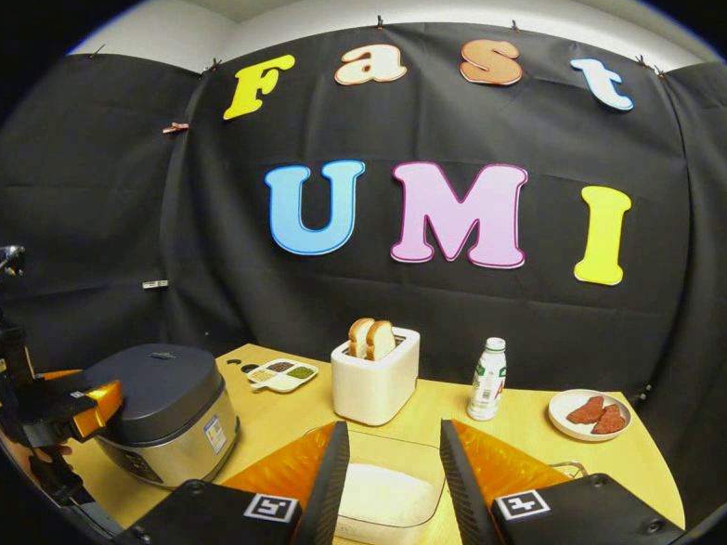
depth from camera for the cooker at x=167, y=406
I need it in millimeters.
241 millimeters
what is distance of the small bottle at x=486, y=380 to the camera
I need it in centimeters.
50.7 centimeters
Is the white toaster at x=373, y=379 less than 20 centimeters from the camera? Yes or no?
no
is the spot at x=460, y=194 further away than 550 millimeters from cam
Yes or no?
yes
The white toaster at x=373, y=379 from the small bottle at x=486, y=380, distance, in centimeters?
22.2 centimeters
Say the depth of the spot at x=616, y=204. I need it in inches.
23.9 inches
